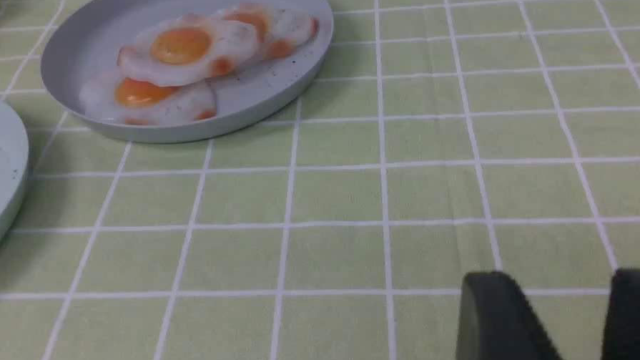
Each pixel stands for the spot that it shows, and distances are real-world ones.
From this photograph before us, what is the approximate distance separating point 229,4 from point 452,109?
0.191 metres

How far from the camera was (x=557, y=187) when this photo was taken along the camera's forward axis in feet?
1.037

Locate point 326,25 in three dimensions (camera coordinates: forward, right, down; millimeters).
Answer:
(420, 4, -101)

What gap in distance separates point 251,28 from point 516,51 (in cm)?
16.4

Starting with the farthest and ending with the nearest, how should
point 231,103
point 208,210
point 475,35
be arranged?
point 475,35, point 231,103, point 208,210

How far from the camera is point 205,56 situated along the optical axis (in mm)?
392

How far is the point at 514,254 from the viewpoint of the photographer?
0.290 m

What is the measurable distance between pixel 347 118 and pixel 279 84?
5.2 cm

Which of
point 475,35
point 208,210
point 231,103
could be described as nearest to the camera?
point 208,210

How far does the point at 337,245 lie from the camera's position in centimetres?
30.1

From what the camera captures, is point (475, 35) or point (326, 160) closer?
point (326, 160)

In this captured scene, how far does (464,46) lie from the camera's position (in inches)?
16.07

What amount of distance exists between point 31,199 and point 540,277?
0.255m

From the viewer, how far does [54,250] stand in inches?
12.29

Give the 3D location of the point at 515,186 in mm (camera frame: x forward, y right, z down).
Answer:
(319, 95, 3)

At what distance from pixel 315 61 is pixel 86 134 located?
145mm

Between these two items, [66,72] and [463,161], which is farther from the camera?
[66,72]

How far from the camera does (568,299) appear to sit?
0.890ft

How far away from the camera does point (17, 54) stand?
0.445 meters

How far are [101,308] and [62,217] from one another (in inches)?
2.61

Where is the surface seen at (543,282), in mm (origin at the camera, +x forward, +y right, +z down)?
(278, 94, 43)

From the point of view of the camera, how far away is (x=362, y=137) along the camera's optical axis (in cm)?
35.4
